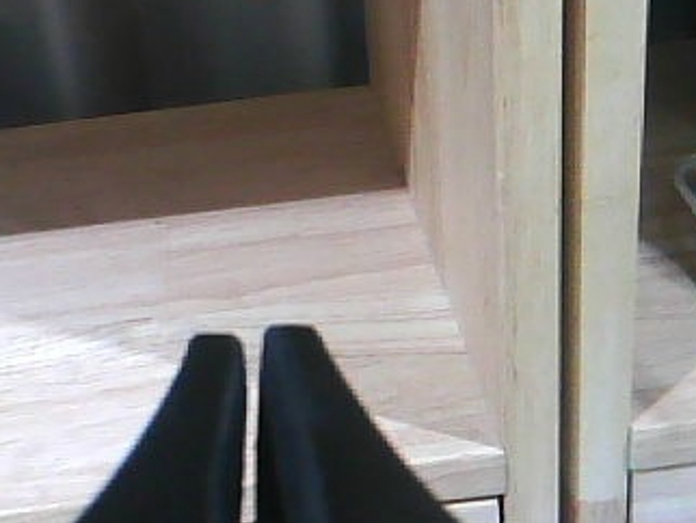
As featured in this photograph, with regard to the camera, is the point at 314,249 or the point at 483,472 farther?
the point at 314,249

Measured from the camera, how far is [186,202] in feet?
1.65

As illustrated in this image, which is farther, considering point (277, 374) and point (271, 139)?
point (271, 139)

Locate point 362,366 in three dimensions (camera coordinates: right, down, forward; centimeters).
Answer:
(0.5, 3.7, 39.1)

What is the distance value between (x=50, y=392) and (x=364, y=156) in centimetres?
20.7

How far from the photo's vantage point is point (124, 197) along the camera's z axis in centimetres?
51.0

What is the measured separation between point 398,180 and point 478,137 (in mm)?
187

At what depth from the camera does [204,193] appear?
509 mm

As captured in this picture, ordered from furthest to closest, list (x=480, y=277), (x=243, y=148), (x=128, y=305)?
1. (x=243, y=148)
2. (x=128, y=305)
3. (x=480, y=277)

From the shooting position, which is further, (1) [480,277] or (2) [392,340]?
(2) [392,340]

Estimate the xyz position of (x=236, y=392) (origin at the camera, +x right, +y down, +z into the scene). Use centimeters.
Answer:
(-1.0, 1.2, 10.2)

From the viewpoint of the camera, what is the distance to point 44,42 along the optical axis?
2.114 ft

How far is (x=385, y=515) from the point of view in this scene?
0.08 metres

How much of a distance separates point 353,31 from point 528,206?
37.6 centimetres

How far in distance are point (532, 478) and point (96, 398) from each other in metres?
0.15

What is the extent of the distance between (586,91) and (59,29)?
1.413 ft

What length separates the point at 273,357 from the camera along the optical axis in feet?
0.36

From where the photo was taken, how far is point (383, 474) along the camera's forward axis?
0.290 ft

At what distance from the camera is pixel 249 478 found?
187 mm

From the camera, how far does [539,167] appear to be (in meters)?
0.30

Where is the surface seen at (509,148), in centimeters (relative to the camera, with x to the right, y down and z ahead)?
(4.4, -3.1, 29.5)

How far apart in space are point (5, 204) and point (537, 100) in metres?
0.31

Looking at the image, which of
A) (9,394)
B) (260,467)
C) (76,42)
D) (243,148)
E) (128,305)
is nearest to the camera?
(260,467)
